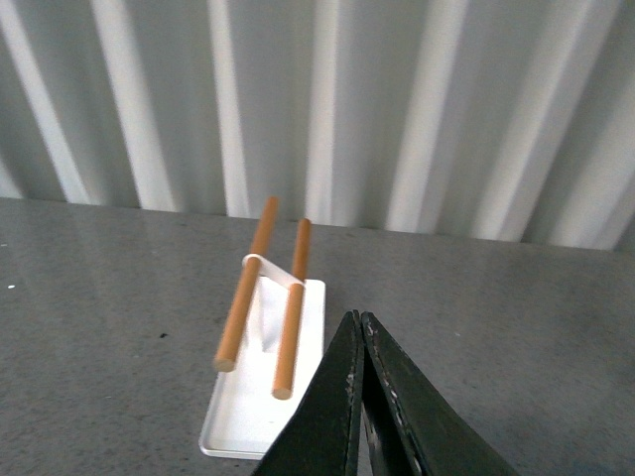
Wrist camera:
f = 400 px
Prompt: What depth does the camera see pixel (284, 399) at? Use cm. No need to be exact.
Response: 29cm

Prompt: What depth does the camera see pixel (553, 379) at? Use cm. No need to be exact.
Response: 44cm

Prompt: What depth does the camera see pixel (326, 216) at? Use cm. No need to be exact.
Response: 68cm

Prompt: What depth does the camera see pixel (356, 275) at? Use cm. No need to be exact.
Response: 58cm

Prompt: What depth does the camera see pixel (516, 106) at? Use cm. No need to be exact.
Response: 57cm

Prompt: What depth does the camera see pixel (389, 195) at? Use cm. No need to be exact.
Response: 67cm

